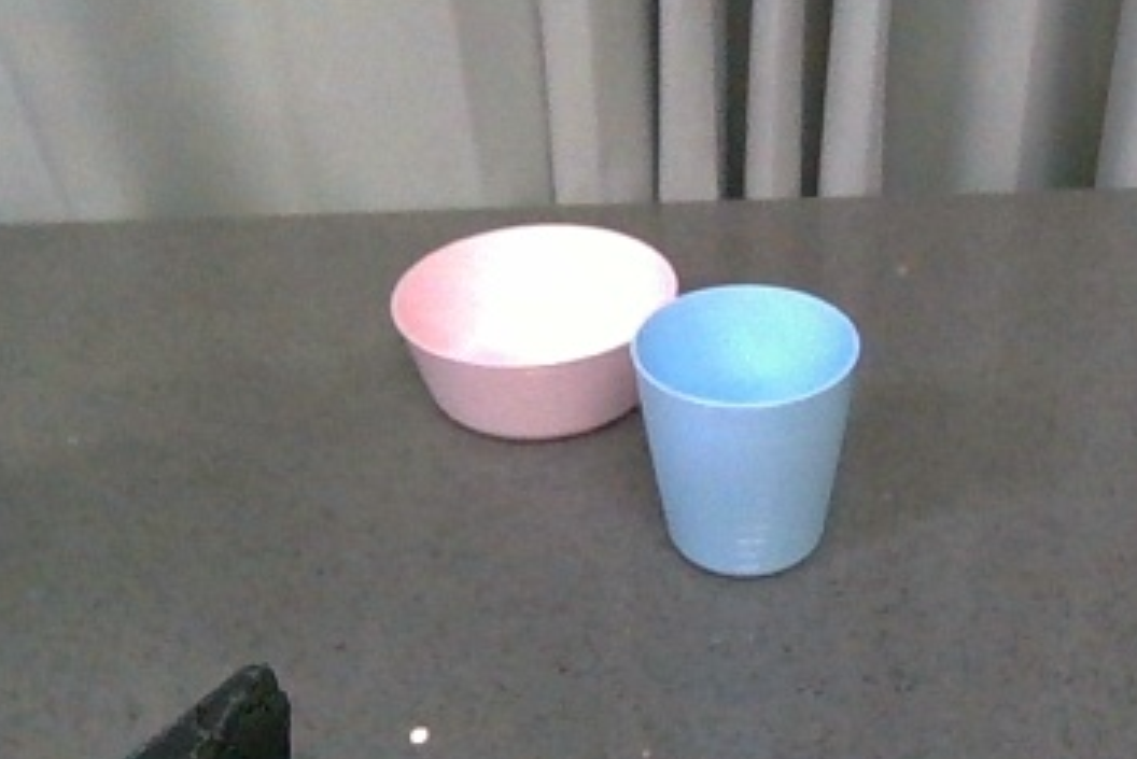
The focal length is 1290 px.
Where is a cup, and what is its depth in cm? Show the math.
Pixel: (747, 369)
Edges: (746, 285), (746, 576)
Size in the image = 576 - 285 = 291 px
Physical size ≈ 10.4 cm
Distance from the camera = focal length * physical size / size in the image = 1290 * 10.4 / 291 = 46.1 cm
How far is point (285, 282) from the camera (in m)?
0.644
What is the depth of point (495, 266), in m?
0.589
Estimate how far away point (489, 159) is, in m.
0.706
